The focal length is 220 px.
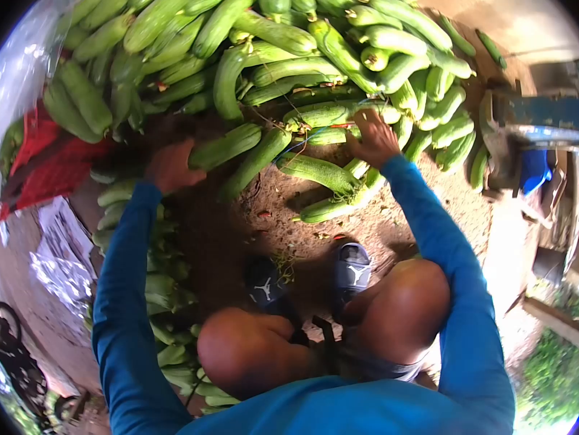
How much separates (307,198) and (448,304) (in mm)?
443

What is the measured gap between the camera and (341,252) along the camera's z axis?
634 mm

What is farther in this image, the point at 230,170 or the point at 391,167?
the point at 230,170

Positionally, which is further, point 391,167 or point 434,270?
point 391,167

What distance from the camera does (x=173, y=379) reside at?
580 millimetres

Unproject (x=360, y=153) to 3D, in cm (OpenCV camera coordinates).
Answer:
(13.3, -12.3, 39.4)

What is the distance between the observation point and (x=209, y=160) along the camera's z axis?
0.445 m

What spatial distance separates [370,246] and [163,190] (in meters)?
0.590

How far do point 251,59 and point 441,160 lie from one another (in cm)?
58.9

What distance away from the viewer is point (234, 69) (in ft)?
1.228

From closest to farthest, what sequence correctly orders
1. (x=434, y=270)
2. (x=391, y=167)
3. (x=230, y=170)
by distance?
(x=434, y=270), (x=391, y=167), (x=230, y=170)

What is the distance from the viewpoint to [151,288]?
464mm

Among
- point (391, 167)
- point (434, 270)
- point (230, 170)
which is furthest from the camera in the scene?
point (230, 170)

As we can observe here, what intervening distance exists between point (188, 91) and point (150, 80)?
111 millimetres

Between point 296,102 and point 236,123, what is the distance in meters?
0.154

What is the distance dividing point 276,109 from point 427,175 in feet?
1.674

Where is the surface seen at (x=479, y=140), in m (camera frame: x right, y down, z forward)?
(0.693, -0.293, 0.554)

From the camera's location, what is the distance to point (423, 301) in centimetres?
24.4

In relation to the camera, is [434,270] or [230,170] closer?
[434,270]

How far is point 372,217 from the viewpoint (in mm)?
636

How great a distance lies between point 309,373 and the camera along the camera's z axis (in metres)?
0.325

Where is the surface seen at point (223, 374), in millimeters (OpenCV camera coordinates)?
(-78, 181, 201)

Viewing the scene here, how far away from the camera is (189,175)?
393 mm
